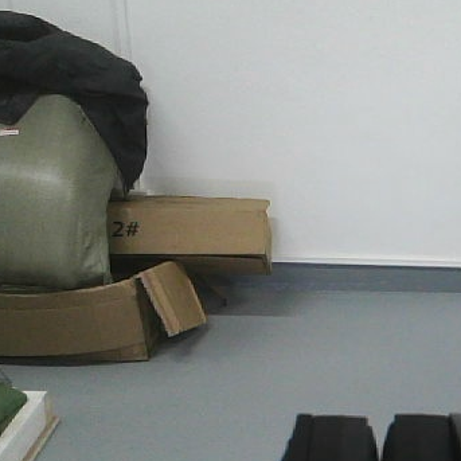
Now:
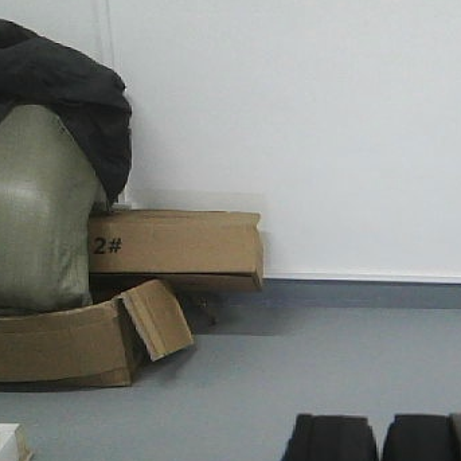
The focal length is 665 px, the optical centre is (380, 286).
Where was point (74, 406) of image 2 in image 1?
[96, 378]
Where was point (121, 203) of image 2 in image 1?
[137, 190]
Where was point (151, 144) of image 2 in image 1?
[165, 133]
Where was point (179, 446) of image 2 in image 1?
[195, 414]
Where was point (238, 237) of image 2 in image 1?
[248, 222]
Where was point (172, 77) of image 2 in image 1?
[186, 69]
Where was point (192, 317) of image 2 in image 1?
[205, 298]
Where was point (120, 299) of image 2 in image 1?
[138, 278]
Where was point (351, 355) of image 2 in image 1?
[356, 334]
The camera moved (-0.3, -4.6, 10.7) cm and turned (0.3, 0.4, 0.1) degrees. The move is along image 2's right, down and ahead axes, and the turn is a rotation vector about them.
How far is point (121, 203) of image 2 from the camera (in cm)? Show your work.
Same point in image 1: (137, 190)
Lens distortion: small
With the camera's turn undone = (137, 190) rotated by (-0.3, -0.4, -0.1) degrees = (132, 194)
Disparity in x = 132 - 121 = 11 px
Pixels from centre = 132 - 380 = -248 px
Depth = (focal length * move right - pixels from centre * move ahead) / disparity = (665 * (-0.3) - (-248) * 10.7) / 11 = (-199.5 - (-2653.6)) / 11 = 2454.1 / 11 = 223.1 cm
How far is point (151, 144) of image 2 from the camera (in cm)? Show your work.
Same point in image 1: (165, 133)
Lens distortion: small
With the camera's turn undone = (165, 133) rotated by (-0.3, -0.4, -0.1) degrees = (160, 137)
Disparity in x = 160 - 151 = 9 px, too small to triangulate
Depth by eye ~ 218.9 cm
